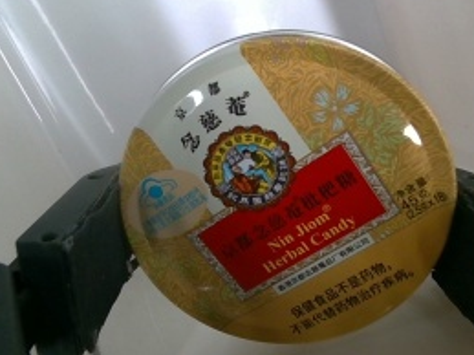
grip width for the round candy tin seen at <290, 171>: 6 centimeters
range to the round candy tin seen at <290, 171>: 7 centimeters
